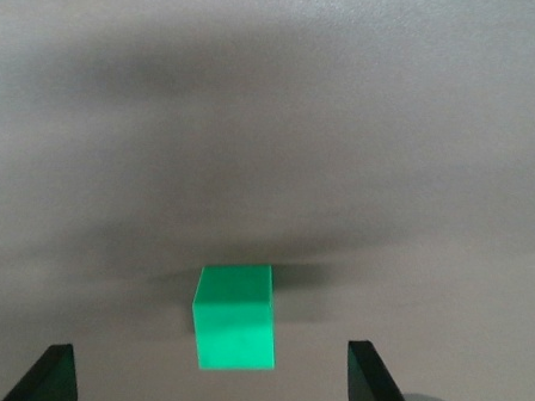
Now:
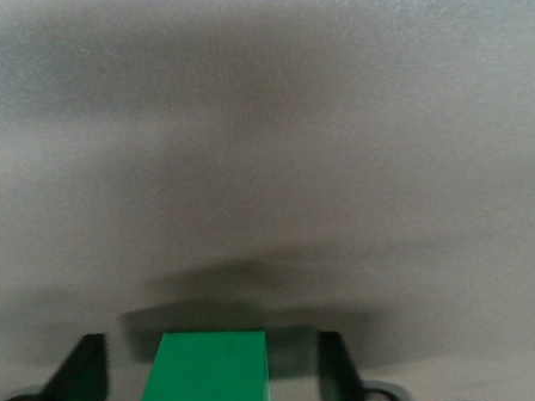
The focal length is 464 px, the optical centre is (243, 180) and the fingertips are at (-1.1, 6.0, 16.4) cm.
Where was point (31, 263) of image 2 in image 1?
[88, 209]
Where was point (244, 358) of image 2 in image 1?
[258, 279]
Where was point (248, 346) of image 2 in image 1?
[261, 273]
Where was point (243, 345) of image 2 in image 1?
[257, 273]
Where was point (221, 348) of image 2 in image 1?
[241, 272]
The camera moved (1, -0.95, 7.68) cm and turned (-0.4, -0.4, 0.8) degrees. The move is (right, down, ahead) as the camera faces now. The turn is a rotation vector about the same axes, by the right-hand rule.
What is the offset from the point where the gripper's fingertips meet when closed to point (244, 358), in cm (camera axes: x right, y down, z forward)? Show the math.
Same point in image 1: (258, 279)
Lens distortion: small
With the camera's turn undone = (258, 279) rotated by (0.4, 0.4, -0.8) degrees = (263, 275)
Disparity in y = 275 - 358 = -83 px
Pixels from centre = 275 - 180 = 95 px
Depth = (focal length × move down - pixels from centre × move ahead) / disparity = (464 × (-0.95) - 95 × 7.68) / (-83) = (-440.8 - 729.6) / (-83) = -1170.4 / (-83) = 14.1 cm
Right of the camera = (x - centre x) × depth / focal length = (244 - 243) × 14.1 / 464 = 0.0 cm
Down from the camera = (y - centre y) × depth / focal length = (358 - 180) × 14.1 / 464 = 5.4 cm
From the fingertips = (right, down, depth) - fingertips = (0.0, 5.4, 14.1) - (-1.1, 6.0, 16.4) = (1.1, -0.6, -2.3) cm
Is that point where the fingertips would close? yes
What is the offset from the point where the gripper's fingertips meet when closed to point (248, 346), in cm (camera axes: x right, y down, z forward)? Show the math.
Same point in image 1: (261, 273)
Lens distortion: small
With the camera's turn undone = (261, 273) rotated by (0.4, 0.4, -0.8) degrees = (265, 269)
Disparity in y = 269 - 346 = -77 px
Pixels from centre = 269 - 180 = 89 px
Depth = (focal length × move down - pixels from centre × move ahead) / disparity = (464 × (-0.95) - 89 × 7.68) / (-77) = (-440.8 - 683.52) / (-77) = -1124.32 / (-77) = 14.6 cm
Right of the camera = (x - centre x) × depth / focal length = (248 - 243) × 14.6 / 464 = 0.2 cm
Down from the camera = (y - centre y) × depth / focal length = (346 - 180) × 14.6 / 464 = 5.2 cm
From the fingertips = (right, down, depth) - fingertips = (0.2, 5.2, 14.6) - (-1.1, 6.0, 16.4) = (1.3, -0.8, -1.8) cm
Is that point where the fingertips would close? yes
